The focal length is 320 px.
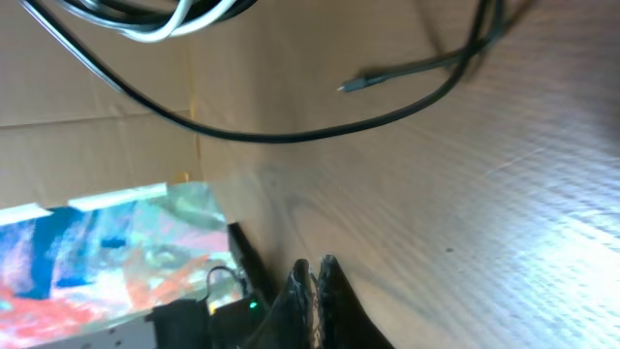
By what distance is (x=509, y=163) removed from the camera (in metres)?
0.127

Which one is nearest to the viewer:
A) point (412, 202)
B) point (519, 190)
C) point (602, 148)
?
point (602, 148)

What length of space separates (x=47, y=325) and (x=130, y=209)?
414 mm

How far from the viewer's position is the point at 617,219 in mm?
99

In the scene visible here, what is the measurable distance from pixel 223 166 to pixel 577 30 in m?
0.593

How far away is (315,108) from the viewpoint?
0.852 ft

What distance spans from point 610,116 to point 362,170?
133 mm

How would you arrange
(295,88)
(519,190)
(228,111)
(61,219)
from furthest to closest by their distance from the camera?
(61,219), (228,111), (295,88), (519,190)

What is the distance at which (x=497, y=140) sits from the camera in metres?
0.129

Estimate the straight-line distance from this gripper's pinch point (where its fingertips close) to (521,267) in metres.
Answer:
0.096

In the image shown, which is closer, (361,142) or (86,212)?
(361,142)

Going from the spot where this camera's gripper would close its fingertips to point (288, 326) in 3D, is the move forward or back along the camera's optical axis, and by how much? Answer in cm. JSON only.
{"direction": "back", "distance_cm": 3.8}

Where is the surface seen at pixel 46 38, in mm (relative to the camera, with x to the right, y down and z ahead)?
(-546, -283, 654)

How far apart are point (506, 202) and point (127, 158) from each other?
0.885 metres

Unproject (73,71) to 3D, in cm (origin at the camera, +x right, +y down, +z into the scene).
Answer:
(-52.2, -22.7, 69.4)

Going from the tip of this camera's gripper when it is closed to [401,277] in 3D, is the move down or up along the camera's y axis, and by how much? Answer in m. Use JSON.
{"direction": "down", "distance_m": 0.032}

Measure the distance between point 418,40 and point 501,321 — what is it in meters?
0.138

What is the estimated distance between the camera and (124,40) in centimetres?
71.1

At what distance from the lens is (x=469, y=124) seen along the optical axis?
0.139m

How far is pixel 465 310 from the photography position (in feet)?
0.521

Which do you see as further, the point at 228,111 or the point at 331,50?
the point at 228,111

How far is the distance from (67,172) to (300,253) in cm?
72.5

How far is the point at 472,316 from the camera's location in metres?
0.156

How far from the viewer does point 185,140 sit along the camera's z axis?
869 mm

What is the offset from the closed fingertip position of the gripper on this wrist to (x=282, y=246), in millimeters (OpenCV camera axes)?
(-31, 57, 299)

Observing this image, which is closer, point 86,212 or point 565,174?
point 565,174

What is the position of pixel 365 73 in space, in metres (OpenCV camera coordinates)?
(0.036, -0.062, 0.195)
